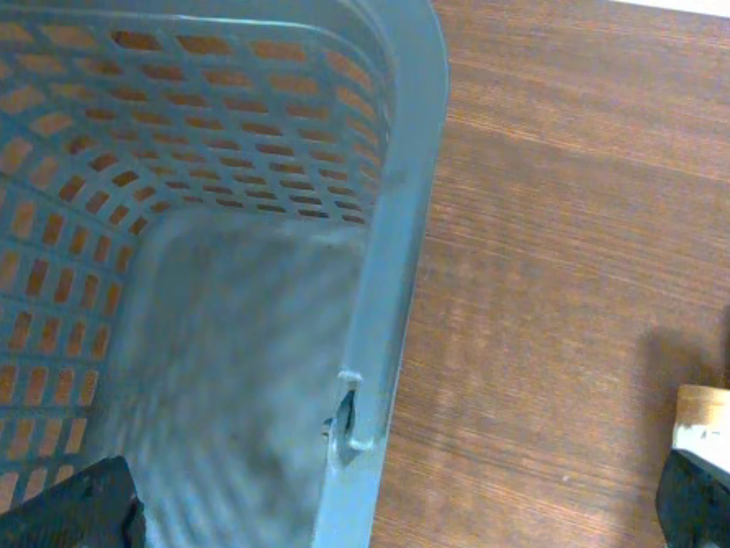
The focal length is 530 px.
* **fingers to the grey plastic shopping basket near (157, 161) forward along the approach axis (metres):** 0.295
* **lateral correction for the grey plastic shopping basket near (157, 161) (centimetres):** 16.7 left
